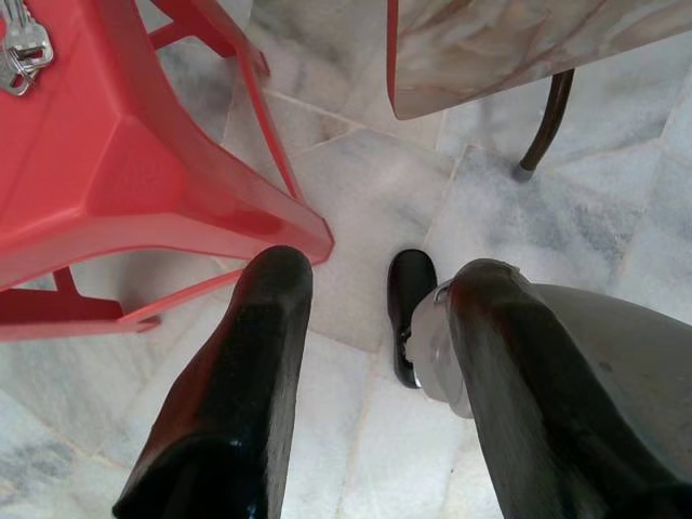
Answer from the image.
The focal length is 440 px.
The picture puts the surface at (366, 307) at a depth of 65.4 cm.
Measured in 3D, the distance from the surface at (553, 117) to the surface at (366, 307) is 35.3 cm.
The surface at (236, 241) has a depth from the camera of 37.4 cm.
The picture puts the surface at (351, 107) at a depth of 65.6 cm.
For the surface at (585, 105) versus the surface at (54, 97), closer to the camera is the surface at (54, 97).
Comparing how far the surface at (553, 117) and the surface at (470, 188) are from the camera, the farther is the surface at (470, 188).
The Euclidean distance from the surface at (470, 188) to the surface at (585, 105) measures 20.8 cm.
